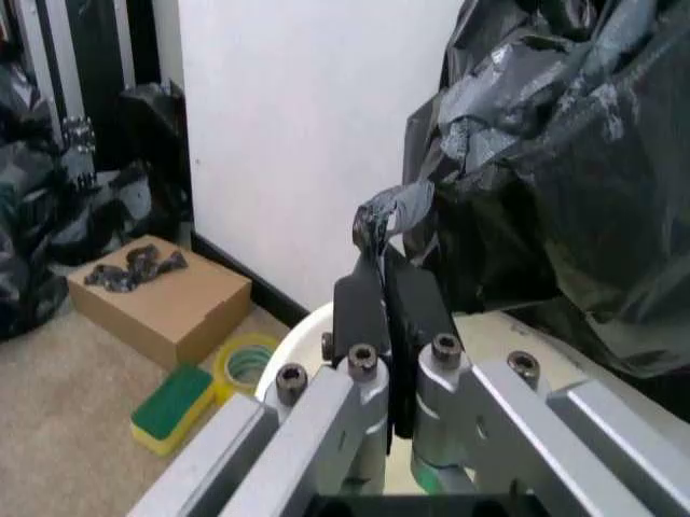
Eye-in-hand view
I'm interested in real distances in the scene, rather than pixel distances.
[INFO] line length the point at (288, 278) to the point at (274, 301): 2.3 in
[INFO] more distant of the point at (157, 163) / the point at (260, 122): The point at (157, 163)
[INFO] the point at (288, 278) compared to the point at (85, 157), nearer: The point at (288, 278)
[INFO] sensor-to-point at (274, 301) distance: 28.3 in
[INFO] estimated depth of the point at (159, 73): 44.8 in
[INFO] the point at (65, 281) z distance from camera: 28.1 in
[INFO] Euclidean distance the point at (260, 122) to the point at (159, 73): 28.5 in
